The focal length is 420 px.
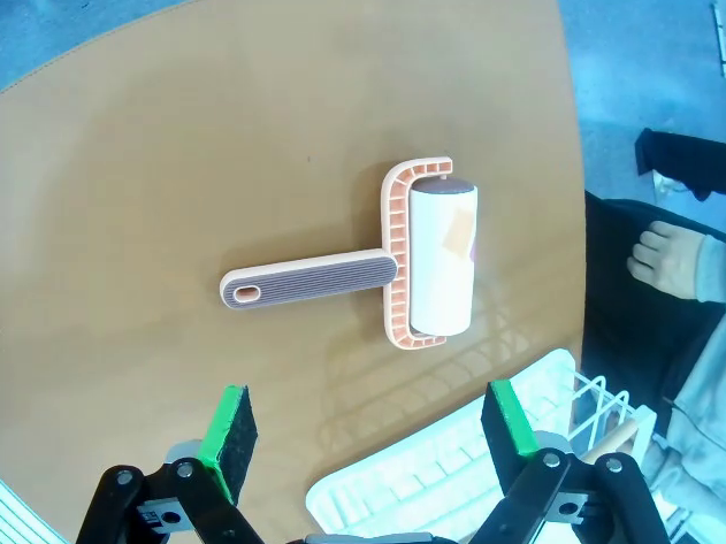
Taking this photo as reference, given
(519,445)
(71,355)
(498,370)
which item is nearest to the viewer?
(519,445)

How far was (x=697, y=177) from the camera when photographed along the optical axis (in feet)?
4.095

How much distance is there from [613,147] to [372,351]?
1.625m

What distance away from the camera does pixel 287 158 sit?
0.812 ft

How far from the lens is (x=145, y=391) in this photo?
26.0 centimetres

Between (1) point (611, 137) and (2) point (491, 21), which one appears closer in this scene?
(2) point (491, 21)

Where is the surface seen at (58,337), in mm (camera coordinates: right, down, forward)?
(-203, 43, 223)

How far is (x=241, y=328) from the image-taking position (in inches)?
10.78

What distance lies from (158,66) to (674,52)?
231.1 cm

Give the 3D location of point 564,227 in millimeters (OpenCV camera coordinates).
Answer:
(189, -43, 359)

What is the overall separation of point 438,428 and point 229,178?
0.288 meters

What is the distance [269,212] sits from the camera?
255 mm

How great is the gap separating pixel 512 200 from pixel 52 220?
0.335 meters

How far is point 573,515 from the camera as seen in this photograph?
89 millimetres

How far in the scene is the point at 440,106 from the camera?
0.273 m

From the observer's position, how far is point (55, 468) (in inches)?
9.70

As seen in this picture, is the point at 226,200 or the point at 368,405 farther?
the point at 368,405

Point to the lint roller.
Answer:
(433, 263)
